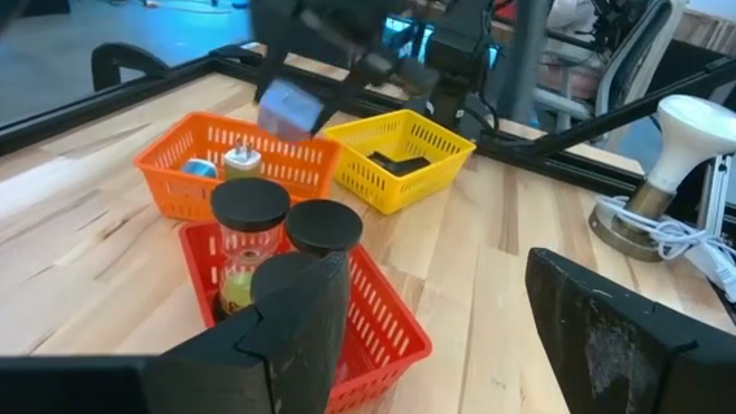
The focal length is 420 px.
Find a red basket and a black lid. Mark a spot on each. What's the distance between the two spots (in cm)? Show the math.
Red basket: pixel (386, 339), depth ~ 27.7 cm
Black lid: pixel (251, 200), depth ~ 25.0 cm
Difference in the image plane ~ 12.1 cm
Depth difference = 27.7 - 25.0 = 2.7 cm
Distance = sqrt(difference in the image plane**2 + depth difference**2) = sqrt(12.1**2 + 2.7**2) = 12.4 cm
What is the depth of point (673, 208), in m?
0.57
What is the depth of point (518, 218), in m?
0.50
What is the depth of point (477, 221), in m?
0.47
